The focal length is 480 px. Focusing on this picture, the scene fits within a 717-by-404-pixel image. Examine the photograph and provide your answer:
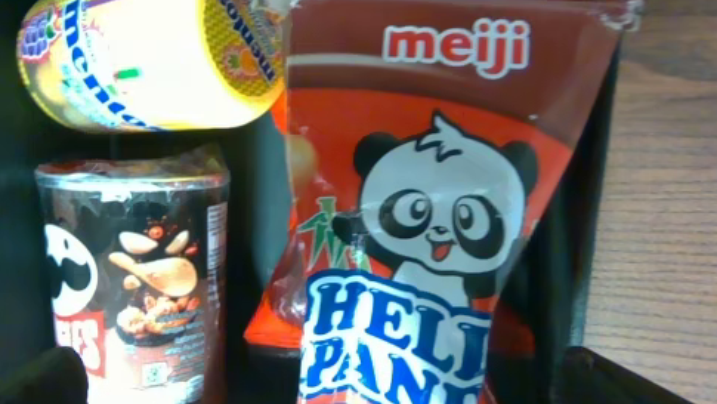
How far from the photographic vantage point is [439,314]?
87 millimetres

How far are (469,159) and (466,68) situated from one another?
15mm

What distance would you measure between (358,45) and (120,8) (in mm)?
91

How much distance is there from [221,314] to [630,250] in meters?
0.16

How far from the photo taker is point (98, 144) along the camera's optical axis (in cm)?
19.8

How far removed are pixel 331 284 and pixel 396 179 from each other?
23mm

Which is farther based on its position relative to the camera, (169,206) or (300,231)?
(169,206)

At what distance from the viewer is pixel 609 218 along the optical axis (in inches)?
7.40

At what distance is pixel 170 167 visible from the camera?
0.16 metres

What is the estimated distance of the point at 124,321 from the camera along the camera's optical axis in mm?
162

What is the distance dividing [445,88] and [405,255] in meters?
0.03

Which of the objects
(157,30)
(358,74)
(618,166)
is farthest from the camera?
(618,166)

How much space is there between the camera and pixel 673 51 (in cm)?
17.4

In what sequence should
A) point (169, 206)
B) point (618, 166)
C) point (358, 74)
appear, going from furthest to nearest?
1. point (618, 166)
2. point (169, 206)
3. point (358, 74)

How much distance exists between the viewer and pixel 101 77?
0.474 ft

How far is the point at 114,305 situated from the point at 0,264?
46mm

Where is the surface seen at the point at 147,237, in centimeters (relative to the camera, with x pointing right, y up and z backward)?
(-7.3, -1.2, -15.9)

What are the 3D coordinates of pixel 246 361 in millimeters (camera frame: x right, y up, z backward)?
(-51, -73, -213)

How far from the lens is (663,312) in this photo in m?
0.19

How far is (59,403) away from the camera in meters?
0.08

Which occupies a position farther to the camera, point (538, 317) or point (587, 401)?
point (538, 317)

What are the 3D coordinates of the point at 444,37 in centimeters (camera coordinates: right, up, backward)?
(1.4, 2.7, -8.1)

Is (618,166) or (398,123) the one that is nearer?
(398,123)
